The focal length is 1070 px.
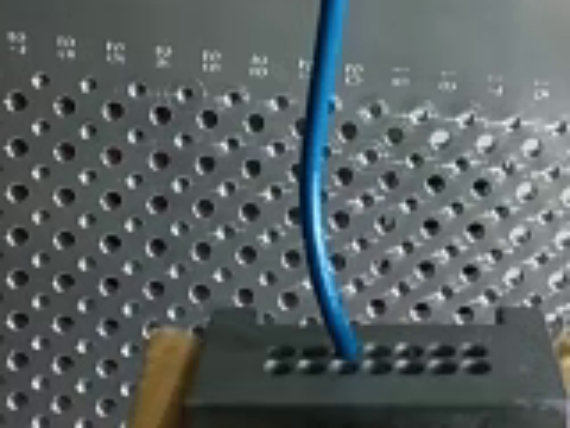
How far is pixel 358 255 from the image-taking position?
1.574 ft

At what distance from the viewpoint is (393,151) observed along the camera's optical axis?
1.526ft

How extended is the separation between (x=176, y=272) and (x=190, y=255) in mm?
12

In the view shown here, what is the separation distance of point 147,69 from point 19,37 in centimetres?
5.4

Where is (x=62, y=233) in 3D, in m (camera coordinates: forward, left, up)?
(0.485, 0.098, -0.009)

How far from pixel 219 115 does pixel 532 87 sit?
0.445 ft

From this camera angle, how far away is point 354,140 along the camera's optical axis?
46.5 cm

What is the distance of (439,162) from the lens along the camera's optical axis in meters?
0.465

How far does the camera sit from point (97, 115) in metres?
0.468

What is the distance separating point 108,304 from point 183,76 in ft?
0.363

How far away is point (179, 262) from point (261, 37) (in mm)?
108

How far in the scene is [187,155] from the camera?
0.471 m

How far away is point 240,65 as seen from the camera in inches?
18.03

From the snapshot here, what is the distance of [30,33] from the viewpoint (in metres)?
0.459

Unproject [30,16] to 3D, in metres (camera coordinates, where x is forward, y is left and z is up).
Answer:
(0.457, 0.106, 0.082)

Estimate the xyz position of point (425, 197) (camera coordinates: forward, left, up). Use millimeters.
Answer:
(470, -62, 7)

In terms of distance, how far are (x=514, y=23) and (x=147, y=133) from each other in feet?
0.538

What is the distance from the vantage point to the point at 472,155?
46.3cm
